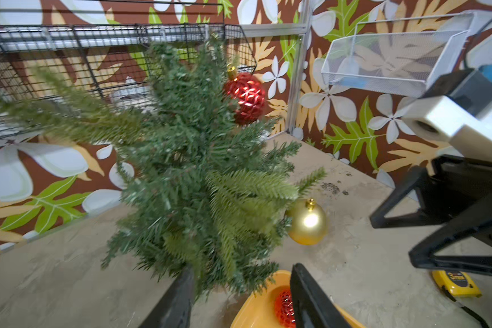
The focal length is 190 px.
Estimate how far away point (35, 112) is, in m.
0.104
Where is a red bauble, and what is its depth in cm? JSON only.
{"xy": [243, 87], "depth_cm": 20.2}
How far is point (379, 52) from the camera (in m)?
0.562
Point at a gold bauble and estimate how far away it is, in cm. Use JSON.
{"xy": [307, 231], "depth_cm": 24.1}
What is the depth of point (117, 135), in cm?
16.0
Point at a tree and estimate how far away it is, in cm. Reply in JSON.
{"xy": [209, 192], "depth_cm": 20.7}
